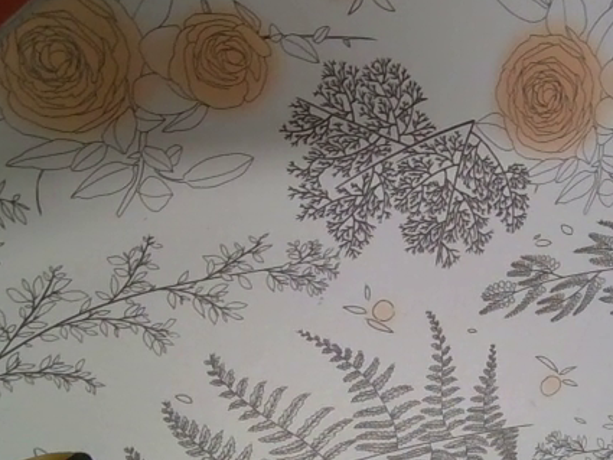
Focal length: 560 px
- measured depth of the counter seen at column 587, row 228: 192 mm
- range offset point column 606, row 421 behind point column 42, row 139: 44 mm
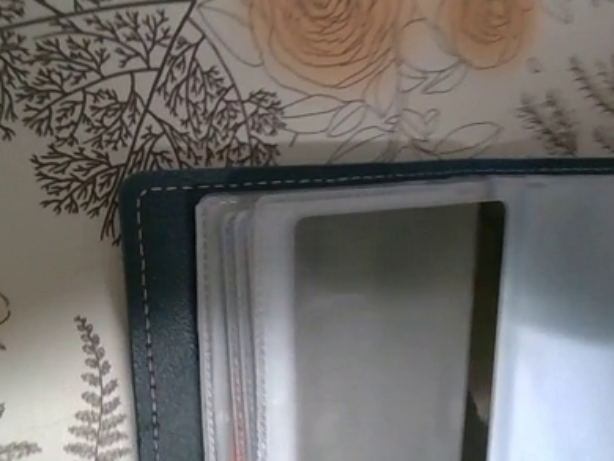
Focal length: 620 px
- measured depth of the dark card seen at column 380, row 334: 136 mm
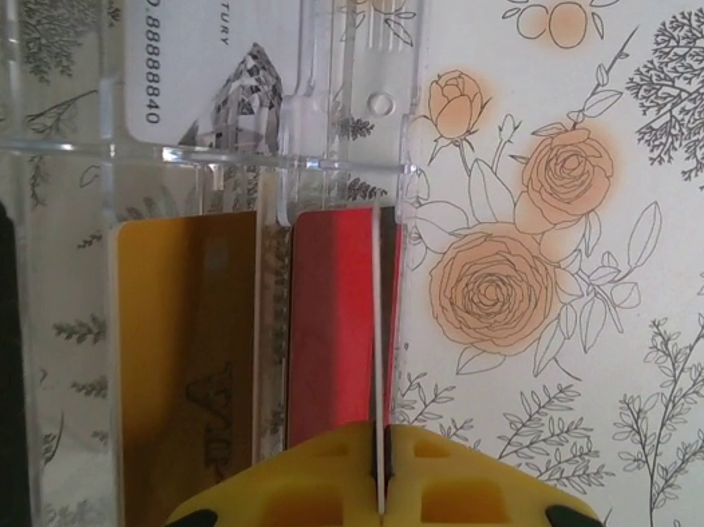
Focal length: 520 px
- measured depth of the white printed card seen at column 206, row 32: 98 mm
